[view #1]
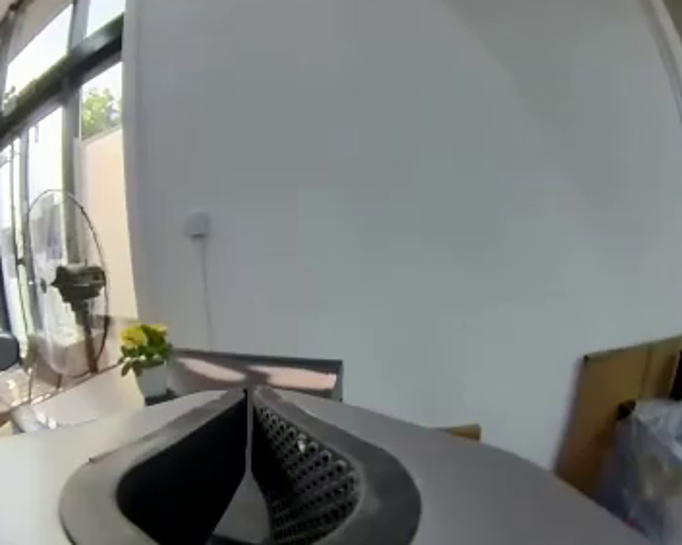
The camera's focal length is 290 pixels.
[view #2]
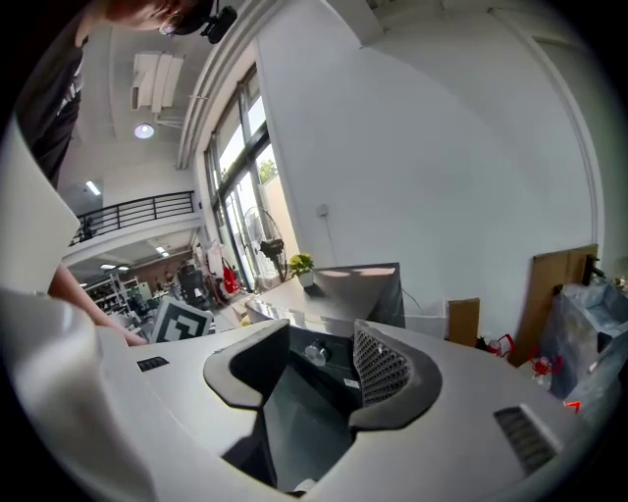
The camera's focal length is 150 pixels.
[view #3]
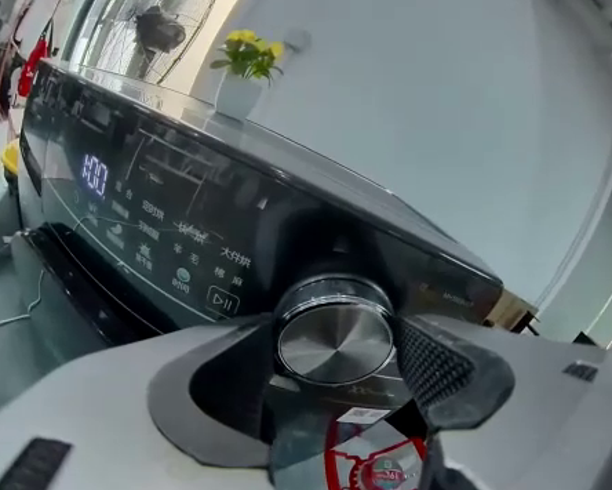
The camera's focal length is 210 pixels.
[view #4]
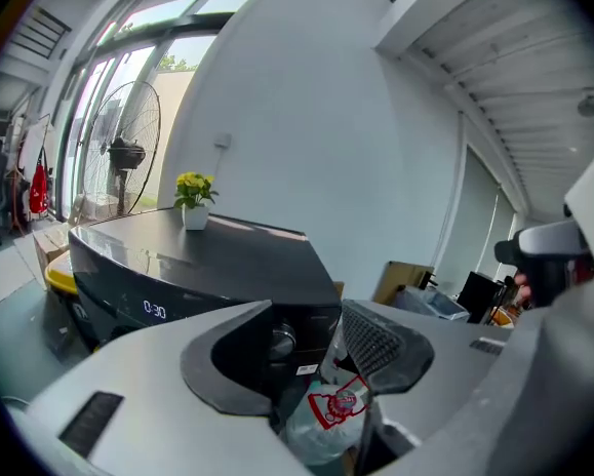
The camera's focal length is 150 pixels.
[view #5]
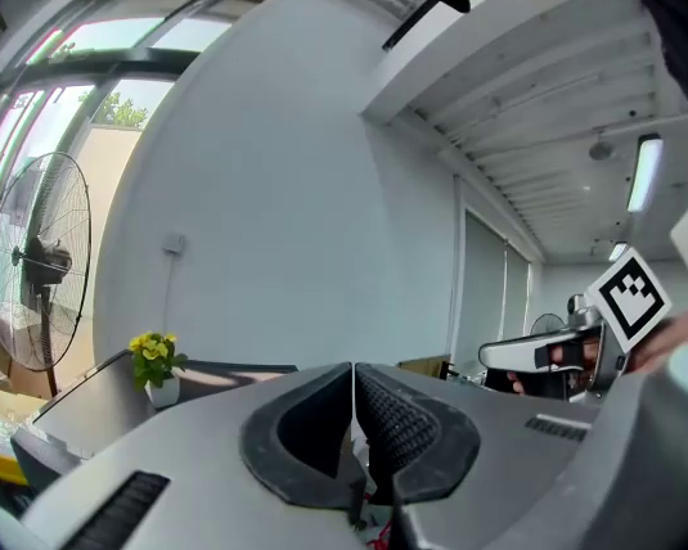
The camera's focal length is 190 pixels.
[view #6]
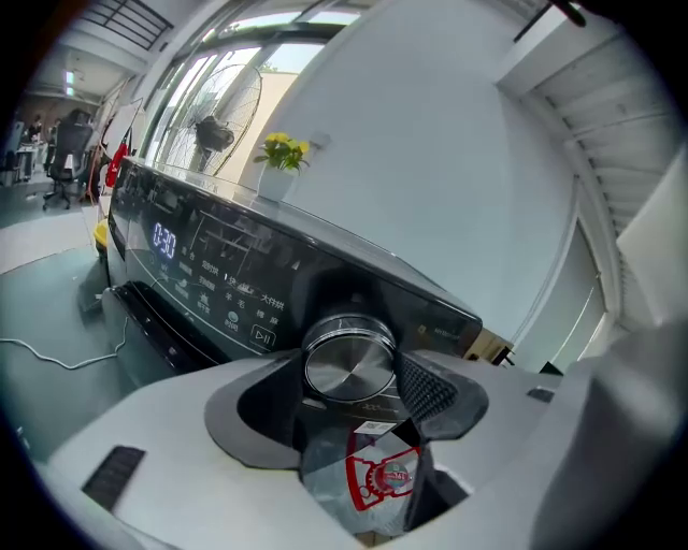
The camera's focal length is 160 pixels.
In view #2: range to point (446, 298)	75.5 cm
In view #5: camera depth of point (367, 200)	117.2 cm
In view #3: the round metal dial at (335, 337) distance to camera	11.0 cm
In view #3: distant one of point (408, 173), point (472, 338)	point (408, 173)
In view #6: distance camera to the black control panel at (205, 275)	9.5 cm
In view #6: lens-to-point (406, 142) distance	70.5 cm
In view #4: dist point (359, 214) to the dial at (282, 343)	96.9 cm
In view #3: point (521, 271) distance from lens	82.3 cm
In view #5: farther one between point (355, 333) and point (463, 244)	point (463, 244)
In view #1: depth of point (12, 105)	127.5 cm
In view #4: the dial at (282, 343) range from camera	19.7 cm
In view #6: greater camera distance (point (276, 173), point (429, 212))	point (429, 212)
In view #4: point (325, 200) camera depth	95.0 cm
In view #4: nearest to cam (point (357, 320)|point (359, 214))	point (357, 320)
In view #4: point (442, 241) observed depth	115.7 cm
